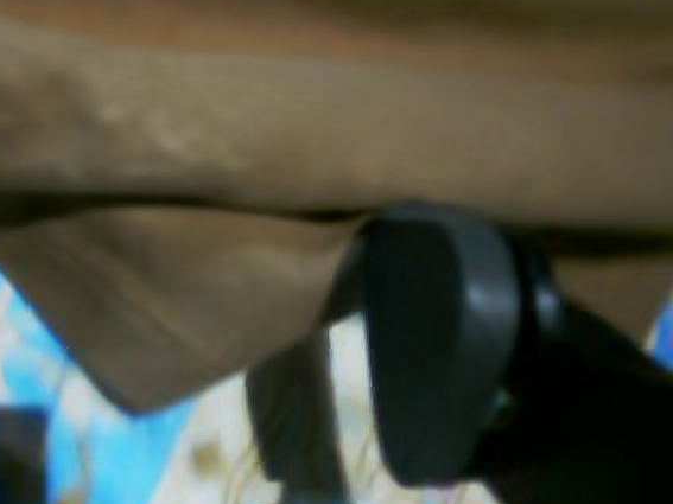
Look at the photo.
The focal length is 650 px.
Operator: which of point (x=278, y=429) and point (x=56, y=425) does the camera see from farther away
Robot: Point (x=278, y=429).
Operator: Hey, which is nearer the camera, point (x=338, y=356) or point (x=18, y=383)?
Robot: Point (x=18, y=383).
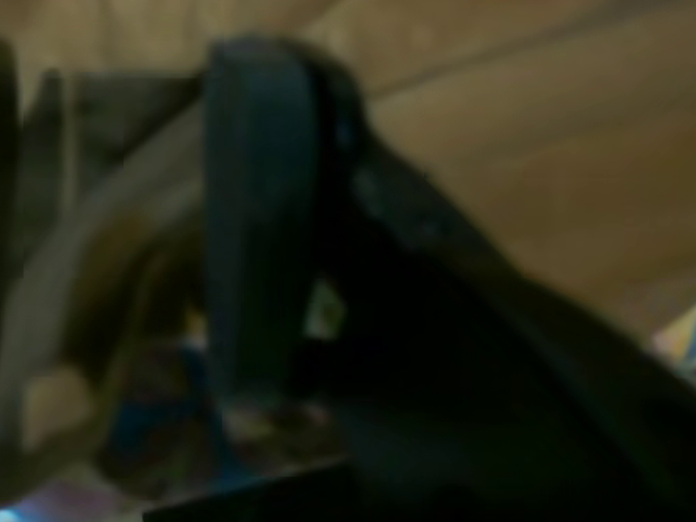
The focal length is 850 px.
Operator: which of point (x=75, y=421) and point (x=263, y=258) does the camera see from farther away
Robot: Point (x=75, y=421).
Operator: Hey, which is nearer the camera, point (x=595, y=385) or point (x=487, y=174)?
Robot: Point (x=595, y=385).
